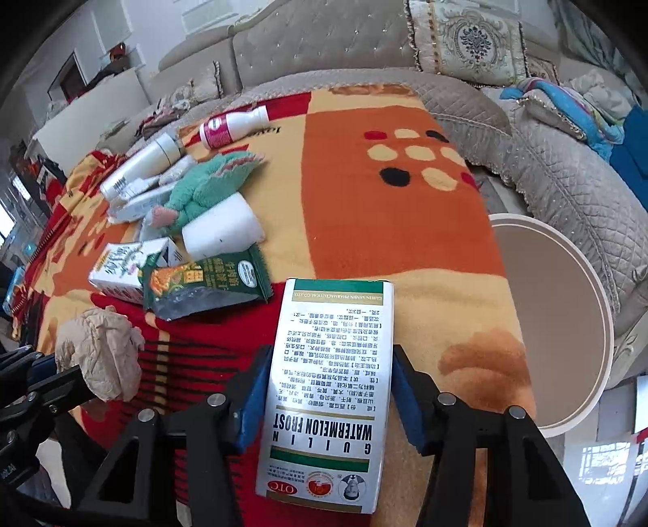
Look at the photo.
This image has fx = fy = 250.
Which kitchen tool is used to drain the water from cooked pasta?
a colander
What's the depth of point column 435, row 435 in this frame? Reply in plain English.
Estimated at 2.4 in.
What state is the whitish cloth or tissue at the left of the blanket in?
crumpled
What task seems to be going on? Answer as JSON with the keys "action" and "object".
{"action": "gripping", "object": "white box with printed text"}
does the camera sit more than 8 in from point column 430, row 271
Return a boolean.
False
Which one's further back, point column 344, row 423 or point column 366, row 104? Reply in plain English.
Point column 366, row 104, I'd say.
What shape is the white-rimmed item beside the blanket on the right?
It is round, with a curved rim.
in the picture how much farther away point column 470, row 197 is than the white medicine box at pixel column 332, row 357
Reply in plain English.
by 3.4 in
